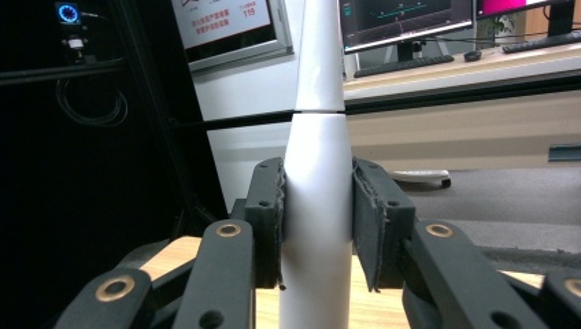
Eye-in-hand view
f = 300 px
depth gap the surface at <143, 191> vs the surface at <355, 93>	26 cm
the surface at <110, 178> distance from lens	129 cm
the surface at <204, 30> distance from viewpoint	146 cm
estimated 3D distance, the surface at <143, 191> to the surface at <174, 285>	152 cm
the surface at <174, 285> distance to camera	7 cm
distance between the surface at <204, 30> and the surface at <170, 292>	160 cm
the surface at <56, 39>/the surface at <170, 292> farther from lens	The surface at <56, 39>
